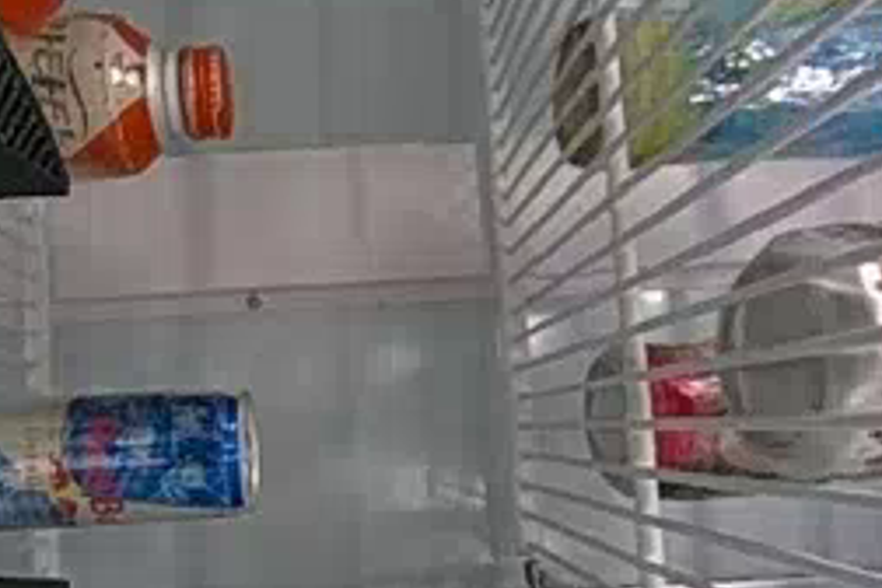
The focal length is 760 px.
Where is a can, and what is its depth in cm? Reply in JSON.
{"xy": [120, 460], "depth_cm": 28.3}
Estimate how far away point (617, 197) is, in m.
0.282
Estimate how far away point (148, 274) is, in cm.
45.7
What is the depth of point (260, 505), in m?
0.456
